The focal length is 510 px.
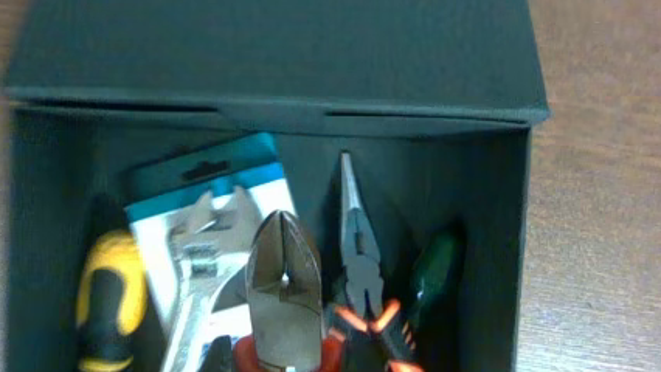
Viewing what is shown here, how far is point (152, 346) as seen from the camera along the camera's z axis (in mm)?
252

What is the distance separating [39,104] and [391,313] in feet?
0.584

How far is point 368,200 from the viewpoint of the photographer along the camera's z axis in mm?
264

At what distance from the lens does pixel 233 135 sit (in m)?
0.258

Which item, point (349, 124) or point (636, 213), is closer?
point (349, 124)

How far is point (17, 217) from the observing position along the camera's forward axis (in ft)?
0.589

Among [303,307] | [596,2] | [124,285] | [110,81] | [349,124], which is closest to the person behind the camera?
[303,307]

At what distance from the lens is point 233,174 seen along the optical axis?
241 millimetres

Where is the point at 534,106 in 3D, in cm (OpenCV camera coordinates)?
(7.1, -2.8, 18.0)

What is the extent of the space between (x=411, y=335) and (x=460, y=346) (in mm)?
23

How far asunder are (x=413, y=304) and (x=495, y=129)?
0.097 m

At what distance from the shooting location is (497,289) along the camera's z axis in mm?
210

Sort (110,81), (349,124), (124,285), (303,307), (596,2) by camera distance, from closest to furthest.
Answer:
(303,307) < (110,81) < (349,124) < (124,285) < (596,2)

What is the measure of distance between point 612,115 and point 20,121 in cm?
27.8

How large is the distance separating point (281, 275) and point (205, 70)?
111 mm

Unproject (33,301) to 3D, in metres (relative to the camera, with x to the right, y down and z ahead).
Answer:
(-0.119, 0.046, 0.195)

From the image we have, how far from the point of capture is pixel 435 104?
0.178 m

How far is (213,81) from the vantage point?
0.175m

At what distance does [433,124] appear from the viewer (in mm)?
200

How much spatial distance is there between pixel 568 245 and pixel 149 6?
0.766 ft

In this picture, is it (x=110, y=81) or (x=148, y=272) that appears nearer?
(x=110, y=81)

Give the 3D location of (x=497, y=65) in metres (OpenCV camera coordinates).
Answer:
(0.059, -0.043, 0.182)

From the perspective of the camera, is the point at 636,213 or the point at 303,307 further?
the point at 636,213
